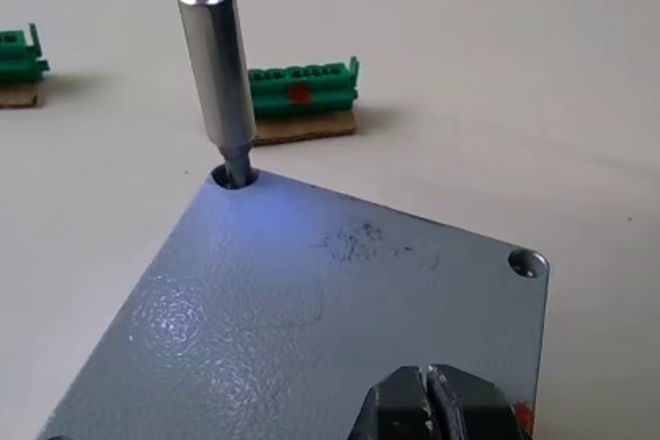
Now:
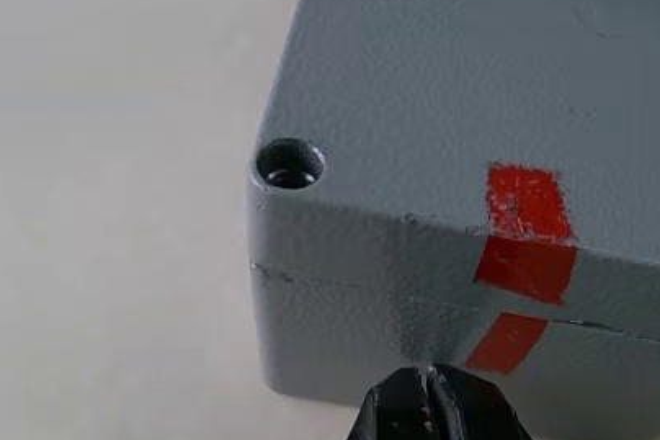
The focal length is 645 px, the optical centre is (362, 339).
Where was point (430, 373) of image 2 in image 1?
on the gripper
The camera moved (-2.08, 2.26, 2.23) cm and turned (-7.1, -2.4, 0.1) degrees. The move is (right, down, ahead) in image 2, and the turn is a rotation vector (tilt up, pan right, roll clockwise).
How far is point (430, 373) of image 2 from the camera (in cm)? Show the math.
In image 1: it moves with the camera, so can't triangulate
Estimated depth ~ 9.5 cm
